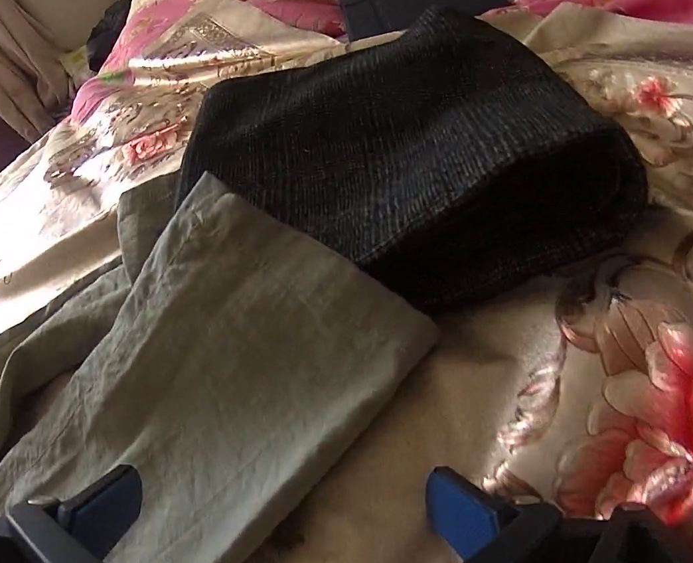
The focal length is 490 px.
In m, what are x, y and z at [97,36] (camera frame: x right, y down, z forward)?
(-0.746, -0.820, 1.296)

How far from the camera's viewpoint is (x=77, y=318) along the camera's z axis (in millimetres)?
246

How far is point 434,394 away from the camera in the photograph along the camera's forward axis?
167mm

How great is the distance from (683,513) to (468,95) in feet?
0.700

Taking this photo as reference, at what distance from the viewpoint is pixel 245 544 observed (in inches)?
5.59

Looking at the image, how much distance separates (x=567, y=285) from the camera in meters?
0.172

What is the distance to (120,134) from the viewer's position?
589 mm

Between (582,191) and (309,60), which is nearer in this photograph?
(582,191)

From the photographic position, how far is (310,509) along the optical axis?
5.92 inches

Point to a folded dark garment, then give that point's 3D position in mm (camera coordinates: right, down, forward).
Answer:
[422, 162], at (33, -51, 208)

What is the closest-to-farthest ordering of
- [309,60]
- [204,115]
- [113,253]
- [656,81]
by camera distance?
1. [656,81]
2. [204,115]
3. [113,253]
4. [309,60]

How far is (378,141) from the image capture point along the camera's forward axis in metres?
0.240

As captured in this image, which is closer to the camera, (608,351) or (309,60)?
(608,351)

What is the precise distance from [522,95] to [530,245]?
0.304ft

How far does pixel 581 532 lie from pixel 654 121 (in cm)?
23.2

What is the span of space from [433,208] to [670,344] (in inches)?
3.74

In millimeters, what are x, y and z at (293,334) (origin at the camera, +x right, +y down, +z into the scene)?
(-20, 20, 183)

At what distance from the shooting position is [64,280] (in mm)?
368
